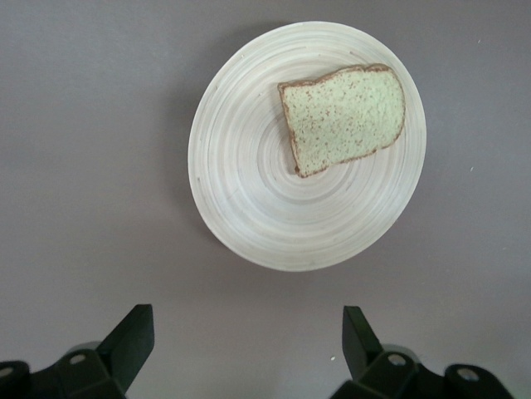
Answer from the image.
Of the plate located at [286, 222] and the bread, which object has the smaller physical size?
The bread
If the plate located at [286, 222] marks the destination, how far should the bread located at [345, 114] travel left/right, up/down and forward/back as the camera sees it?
Left by 67 mm, down by 132 mm, forward by 54 mm
